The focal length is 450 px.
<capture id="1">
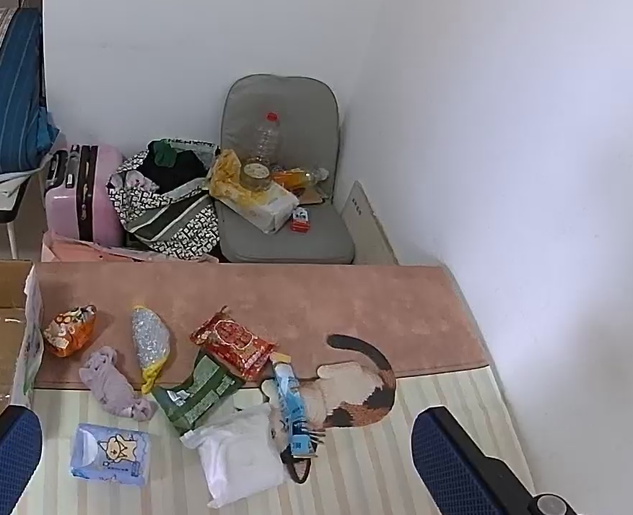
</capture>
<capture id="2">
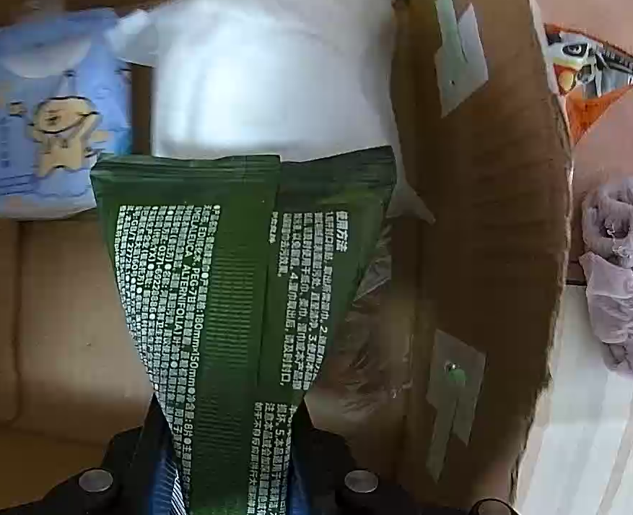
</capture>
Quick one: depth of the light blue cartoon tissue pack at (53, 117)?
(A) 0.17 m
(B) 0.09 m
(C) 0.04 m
(A) 0.17 m
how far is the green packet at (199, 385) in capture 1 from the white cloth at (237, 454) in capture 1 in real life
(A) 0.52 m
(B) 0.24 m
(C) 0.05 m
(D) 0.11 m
(D) 0.11 m
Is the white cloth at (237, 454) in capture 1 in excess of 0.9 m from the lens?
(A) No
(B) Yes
(A) No
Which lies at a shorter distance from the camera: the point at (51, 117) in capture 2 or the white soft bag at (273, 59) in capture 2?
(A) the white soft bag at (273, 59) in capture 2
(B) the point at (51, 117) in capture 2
(A) the white soft bag at (273, 59) in capture 2
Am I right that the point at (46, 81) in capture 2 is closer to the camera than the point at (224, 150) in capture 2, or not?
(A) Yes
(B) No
(B) No
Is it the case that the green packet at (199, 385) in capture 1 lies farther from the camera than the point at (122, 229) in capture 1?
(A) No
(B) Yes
(A) No
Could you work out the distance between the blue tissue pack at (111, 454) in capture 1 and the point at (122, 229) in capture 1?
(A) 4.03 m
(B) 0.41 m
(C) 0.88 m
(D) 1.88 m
(C) 0.88 m
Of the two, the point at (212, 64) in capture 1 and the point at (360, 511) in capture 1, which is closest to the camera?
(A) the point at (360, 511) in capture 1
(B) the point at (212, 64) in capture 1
(A) the point at (360, 511) in capture 1
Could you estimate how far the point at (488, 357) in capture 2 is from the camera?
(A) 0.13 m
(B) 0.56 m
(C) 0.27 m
(A) 0.13 m
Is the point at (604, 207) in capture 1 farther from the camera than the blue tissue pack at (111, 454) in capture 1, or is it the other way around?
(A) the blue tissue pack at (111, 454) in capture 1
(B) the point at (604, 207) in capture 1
(B) the point at (604, 207) in capture 1
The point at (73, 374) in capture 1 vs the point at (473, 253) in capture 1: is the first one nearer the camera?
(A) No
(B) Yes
(B) Yes
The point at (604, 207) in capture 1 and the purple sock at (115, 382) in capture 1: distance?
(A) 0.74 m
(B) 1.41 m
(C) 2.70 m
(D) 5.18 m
(A) 0.74 m
